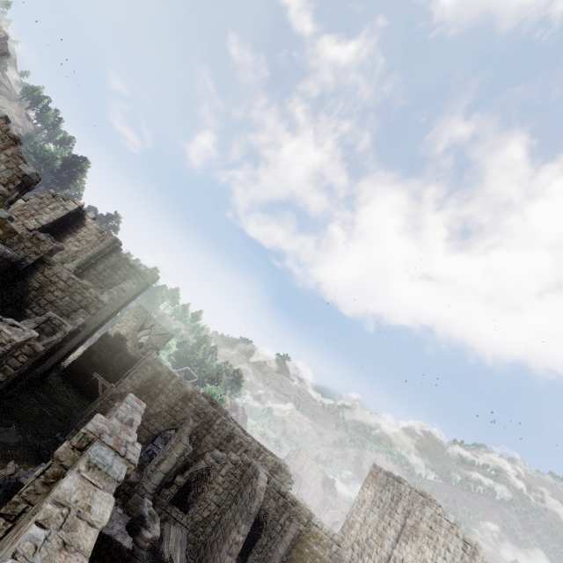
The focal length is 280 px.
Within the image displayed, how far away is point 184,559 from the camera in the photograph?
50.7ft

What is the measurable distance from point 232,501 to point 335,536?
8952 millimetres

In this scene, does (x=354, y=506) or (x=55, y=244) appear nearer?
(x=55, y=244)

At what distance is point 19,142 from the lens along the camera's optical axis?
1848 centimetres

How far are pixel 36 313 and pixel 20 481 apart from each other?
9.65 meters

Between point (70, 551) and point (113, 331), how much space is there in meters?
35.1

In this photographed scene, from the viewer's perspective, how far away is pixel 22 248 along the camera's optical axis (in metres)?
17.3

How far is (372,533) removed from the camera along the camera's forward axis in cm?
2067

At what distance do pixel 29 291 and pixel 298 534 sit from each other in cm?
2429

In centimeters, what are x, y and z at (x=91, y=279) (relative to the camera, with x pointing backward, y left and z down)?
(-2684, 1808, -21)

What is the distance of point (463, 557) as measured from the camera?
16.0 metres

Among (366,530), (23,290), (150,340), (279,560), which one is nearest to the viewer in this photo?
(23,290)

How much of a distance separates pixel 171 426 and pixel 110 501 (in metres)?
20.5

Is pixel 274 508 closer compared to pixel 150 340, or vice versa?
pixel 274 508

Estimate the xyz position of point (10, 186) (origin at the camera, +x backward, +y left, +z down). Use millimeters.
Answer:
(-17688, 17052, -5942)

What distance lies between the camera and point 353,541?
2133 cm

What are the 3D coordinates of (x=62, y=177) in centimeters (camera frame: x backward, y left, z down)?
(-5322, 4133, -1971)

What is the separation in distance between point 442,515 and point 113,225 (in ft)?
264

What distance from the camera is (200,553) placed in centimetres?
1717

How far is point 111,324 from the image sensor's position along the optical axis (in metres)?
70.9

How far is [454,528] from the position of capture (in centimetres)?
1731

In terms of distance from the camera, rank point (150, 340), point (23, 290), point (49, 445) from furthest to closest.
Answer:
point (150, 340), point (23, 290), point (49, 445)
